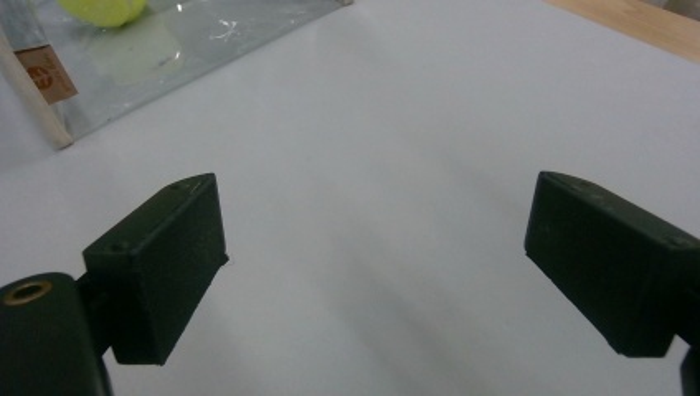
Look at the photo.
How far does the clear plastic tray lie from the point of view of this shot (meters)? ~0.264 m.
